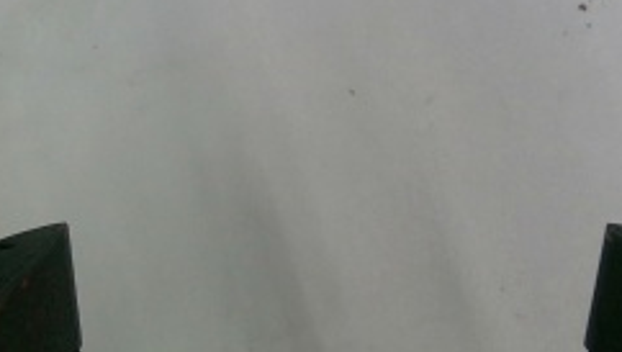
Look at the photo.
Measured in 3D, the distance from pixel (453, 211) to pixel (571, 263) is 3.5 cm.
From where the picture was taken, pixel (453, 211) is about 16.1 cm away.
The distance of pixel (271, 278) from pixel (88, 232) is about 5.7 cm.
